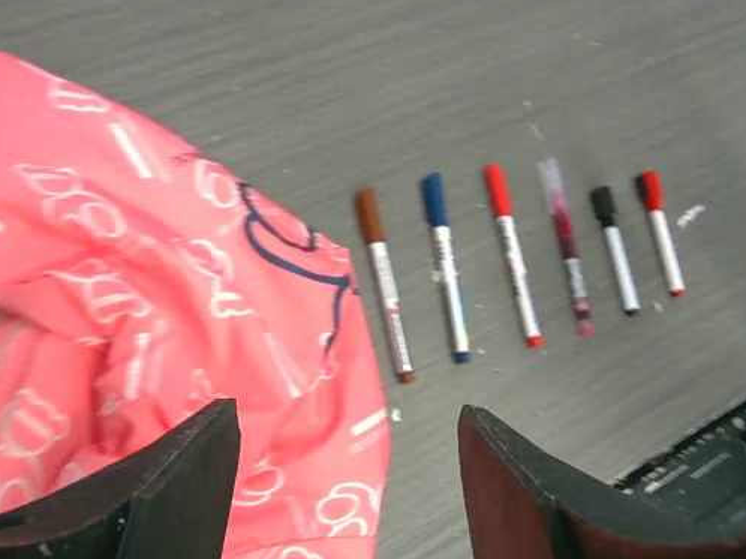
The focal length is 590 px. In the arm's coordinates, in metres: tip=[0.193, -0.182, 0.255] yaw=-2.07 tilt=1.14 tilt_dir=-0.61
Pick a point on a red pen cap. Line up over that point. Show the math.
Red pen cap: at (499, 198)
Going straight down, the gripper lands at: (270, 457)
Gap right in the picture ≈ 0.164 m
Gap up in the picture ≈ 0.195 m
Picture right, in the arm's axes = (cos(yaw), sin(yaw)) = (cos(-2.07), sin(-2.07)) = (-0.479, -0.878)
Picture up, in the arm's axes = (-sin(yaw), cos(yaw)) = (0.878, -0.479)
Move = gap right × picture right + gap up × picture up = 0.164 × (-0.479, -0.878) + 0.195 × (0.878, -0.479) = (0.093, -0.237) m
Target = tip + move = (0.193, -0.182) + (0.093, -0.237) = (0.286, -0.419) m
Distance to move = √(0.093² + (-0.237)²) = 0.255 m
Lined up already (within 0.02 m)? 0.255 ≥ 0.02, so no
